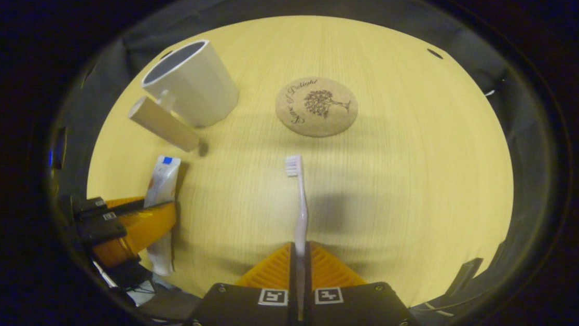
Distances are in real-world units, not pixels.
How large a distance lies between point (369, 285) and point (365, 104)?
0.183 metres

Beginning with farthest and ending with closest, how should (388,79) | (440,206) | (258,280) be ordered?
(388,79)
(440,206)
(258,280)

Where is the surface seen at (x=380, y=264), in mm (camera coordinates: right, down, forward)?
(85, 107, 111)

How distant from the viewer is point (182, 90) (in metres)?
0.098

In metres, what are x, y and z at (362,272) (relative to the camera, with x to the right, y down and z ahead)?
(0.067, 0.114, 0.111)

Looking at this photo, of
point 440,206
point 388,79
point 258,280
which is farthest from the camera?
point 388,79

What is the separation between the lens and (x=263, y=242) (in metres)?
0.128

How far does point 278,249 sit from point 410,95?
0.831 ft

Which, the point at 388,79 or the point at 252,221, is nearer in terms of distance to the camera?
the point at 252,221

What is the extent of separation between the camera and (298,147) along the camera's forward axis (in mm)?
149

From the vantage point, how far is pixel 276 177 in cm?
14.3

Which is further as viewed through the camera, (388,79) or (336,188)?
(388,79)

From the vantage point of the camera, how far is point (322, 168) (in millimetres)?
142

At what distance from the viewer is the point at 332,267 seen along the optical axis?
88mm

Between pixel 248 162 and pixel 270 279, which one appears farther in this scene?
pixel 248 162

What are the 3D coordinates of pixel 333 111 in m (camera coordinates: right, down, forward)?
(0.043, -0.058, 0.153)

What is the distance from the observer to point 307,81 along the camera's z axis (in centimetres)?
16.9

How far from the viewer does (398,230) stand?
11.8 centimetres

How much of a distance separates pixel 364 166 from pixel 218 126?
0.154 m

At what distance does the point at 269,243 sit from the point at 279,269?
0.039 m

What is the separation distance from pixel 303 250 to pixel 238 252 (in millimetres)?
60

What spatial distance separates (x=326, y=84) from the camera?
0.546 ft

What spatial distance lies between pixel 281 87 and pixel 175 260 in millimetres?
261
